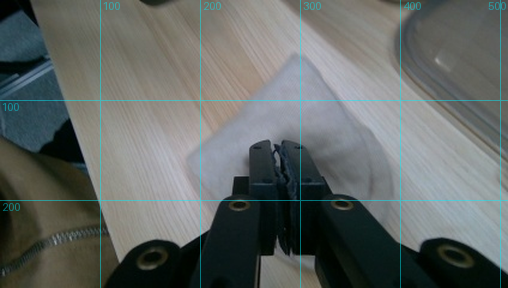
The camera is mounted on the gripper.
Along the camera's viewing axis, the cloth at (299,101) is 16 centimeters out.
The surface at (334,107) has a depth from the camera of 15 centimeters.
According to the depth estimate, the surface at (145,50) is 20 centimeters from the camera.
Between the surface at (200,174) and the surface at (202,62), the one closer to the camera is the surface at (200,174).
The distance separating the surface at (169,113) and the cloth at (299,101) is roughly 9 centimeters.
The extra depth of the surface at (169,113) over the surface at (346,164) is 4 centimeters.
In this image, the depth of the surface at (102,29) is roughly 21 centimeters.
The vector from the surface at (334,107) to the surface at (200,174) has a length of 9 centimeters.
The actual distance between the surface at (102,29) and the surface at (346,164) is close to 22 centimeters.
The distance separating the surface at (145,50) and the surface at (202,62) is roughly 5 centimeters.
